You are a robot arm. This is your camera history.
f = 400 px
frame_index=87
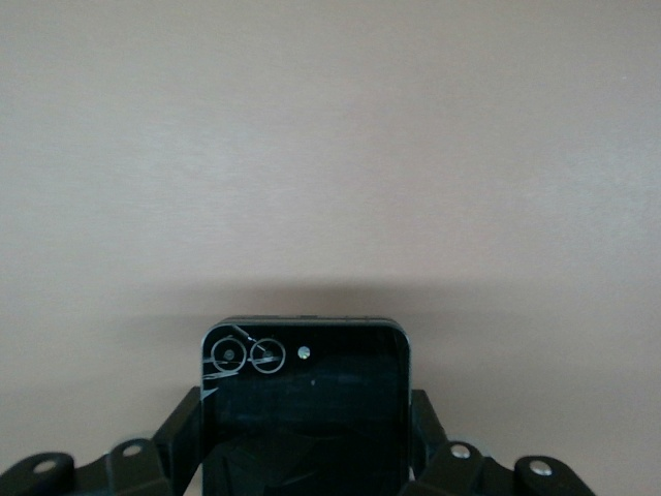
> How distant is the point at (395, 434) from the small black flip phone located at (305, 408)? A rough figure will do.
3 centimetres
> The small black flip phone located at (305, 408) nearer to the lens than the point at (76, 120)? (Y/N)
Y
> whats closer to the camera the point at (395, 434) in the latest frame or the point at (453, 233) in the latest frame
The point at (395, 434) in the latest frame
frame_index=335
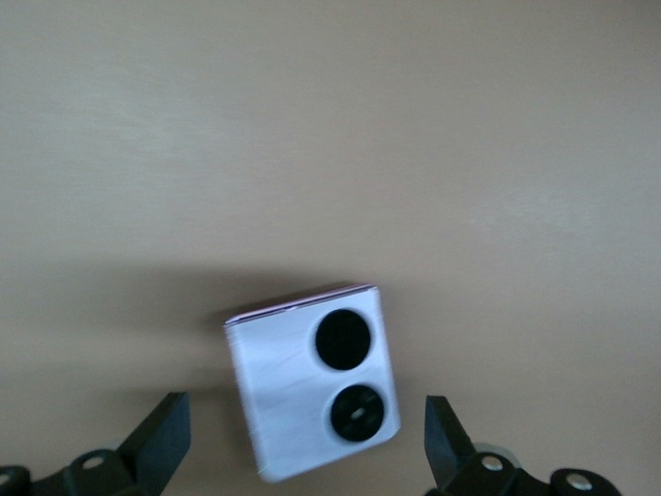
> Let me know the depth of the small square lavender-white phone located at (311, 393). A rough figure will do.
17 centimetres
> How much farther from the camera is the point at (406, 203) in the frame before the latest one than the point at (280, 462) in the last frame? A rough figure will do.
4 centimetres
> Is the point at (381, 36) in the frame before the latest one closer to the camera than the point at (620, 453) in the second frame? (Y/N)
Y
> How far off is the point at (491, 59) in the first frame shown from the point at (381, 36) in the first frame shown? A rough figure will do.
6 centimetres
